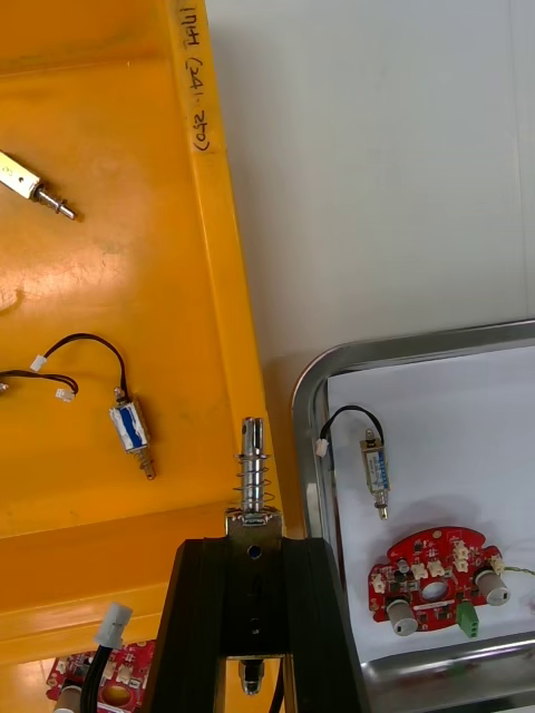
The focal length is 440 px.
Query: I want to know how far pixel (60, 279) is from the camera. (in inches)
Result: ~10.0 in.
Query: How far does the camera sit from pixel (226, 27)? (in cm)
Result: ~24.6 cm.
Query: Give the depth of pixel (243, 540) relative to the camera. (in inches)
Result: ~4.0 in.
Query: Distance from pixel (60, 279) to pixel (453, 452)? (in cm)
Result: ~27.0 cm.
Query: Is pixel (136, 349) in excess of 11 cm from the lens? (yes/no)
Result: Yes.
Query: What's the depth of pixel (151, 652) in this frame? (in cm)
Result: ~27.7 cm.
